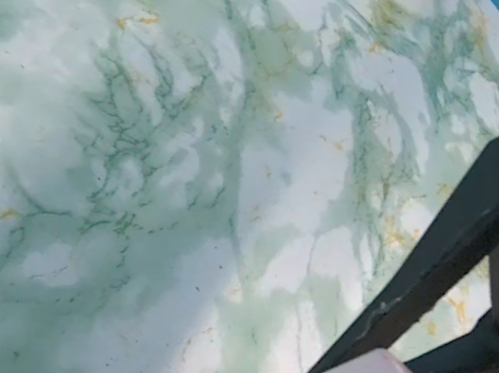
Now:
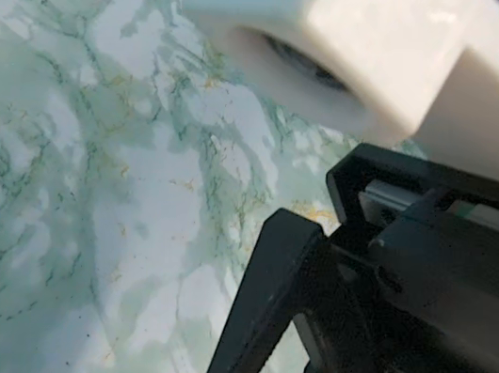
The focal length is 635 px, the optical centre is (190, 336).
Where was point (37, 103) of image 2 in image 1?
[205, 34]
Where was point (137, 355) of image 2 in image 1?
[264, 298]
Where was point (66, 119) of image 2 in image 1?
[230, 55]
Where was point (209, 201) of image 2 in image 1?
[356, 165]
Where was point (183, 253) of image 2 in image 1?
[323, 209]
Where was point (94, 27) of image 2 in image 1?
out of view
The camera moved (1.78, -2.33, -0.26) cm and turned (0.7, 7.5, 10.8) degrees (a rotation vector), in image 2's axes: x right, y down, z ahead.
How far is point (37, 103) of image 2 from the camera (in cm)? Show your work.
In image 1: (205, 34)
Lens distortion: small, but non-square pixels can throw off triangulation
Depth by eye: about 32.5 cm
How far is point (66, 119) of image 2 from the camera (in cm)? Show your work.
In image 1: (230, 55)
Lens distortion: small, but non-square pixels can throw off triangulation
Depth by eye: about 33.3 cm
